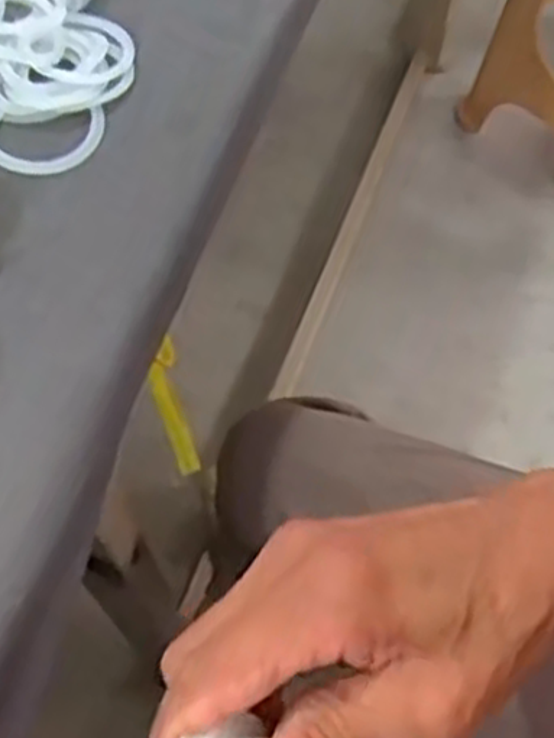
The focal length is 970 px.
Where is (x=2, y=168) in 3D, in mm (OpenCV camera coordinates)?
(-135, -98, 464)

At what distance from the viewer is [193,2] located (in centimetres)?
50.7

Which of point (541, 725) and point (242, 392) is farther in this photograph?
point (242, 392)

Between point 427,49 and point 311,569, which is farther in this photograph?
point 427,49

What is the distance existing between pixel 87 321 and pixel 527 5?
3.054ft

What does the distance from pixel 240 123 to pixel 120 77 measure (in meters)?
0.068

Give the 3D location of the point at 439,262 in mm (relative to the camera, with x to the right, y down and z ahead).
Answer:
(215, -142, 1295)

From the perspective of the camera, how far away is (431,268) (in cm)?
129.4

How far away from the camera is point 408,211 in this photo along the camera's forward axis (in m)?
1.328

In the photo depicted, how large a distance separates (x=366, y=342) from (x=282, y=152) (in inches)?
11.55

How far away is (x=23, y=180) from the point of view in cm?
46.2

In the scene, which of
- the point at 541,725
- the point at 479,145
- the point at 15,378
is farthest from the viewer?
the point at 479,145

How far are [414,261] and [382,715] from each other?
104.1 centimetres

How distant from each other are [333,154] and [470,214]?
208mm

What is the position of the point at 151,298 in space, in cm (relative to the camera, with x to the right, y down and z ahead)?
(-5.6, -3.2, 43.2)

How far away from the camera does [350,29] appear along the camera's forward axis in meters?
1.408

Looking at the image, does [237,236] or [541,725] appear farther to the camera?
[237,236]

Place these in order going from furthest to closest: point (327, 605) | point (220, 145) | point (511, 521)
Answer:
point (220, 145) → point (511, 521) → point (327, 605)

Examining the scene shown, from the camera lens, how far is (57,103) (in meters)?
0.464

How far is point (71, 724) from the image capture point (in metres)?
1.068

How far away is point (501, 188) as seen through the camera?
4.456 feet

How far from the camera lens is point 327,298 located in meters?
1.259

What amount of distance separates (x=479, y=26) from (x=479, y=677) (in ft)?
4.407
